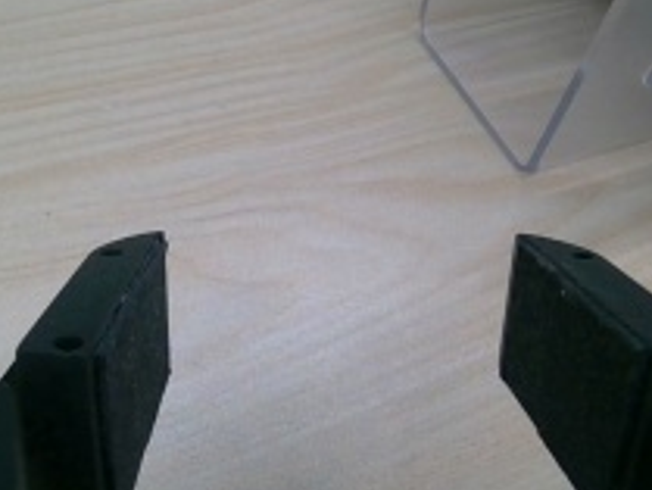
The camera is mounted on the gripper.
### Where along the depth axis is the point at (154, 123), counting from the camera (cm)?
18.9

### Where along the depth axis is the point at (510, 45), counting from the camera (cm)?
22.6

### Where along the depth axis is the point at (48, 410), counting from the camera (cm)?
7.2

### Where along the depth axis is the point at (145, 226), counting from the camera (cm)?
16.8

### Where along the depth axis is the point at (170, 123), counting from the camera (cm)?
19.0

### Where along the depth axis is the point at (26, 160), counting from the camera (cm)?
17.5

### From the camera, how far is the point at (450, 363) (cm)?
15.7

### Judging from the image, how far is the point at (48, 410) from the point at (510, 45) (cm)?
19.7

